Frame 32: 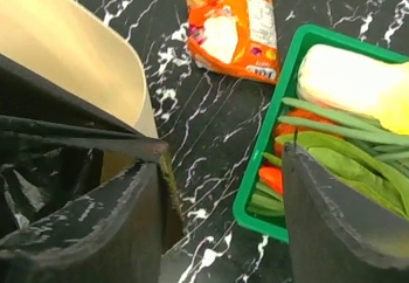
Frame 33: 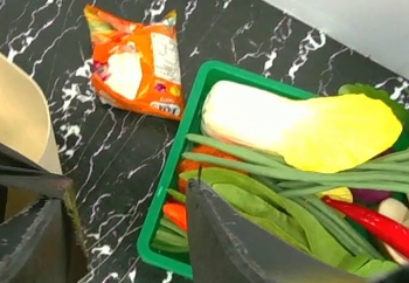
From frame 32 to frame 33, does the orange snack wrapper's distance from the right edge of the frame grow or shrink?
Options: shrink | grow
grow

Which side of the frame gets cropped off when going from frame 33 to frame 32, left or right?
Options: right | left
right

